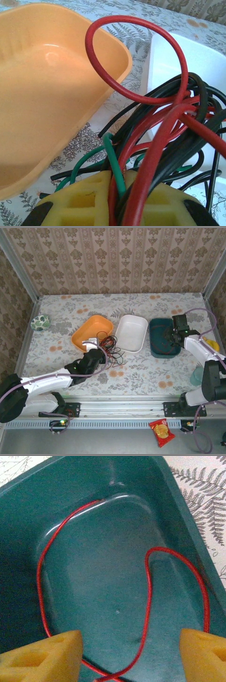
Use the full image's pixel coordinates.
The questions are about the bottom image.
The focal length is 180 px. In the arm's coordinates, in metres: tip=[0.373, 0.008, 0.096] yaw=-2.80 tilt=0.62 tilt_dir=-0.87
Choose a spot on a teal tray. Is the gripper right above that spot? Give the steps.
Teal tray: at (14, 526)
Spot straight below the gripper: (151, 618)
Offset right in the image ≈ -0.118 m
Offset up in the image ≈ 0.086 m
Image right, in the arm's axes = (cos(yaw), sin(yaw)) = (cos(-2.80), sin(-2.80)) = (-0.942, -0.335)
Image up, in the arm's axes = (-sin(yaw), cos(yaw)) = (0.335, -0.942)
Move = offset right × image right + offset up × image up = -0.118 × (-0.942, -0.335) + 0.086 × (0.335, -0.942) = (0.140, -0.041) m
New position = tip + move = (0.373, 0.008) + (0.140, -0.041) = (0.513, -0.033) m
Distance to move = √(0.140² + (-0.041)²) = 0.146 m
Lined up (within 0.02 m)? 0.146 ≥ 0.02, so no
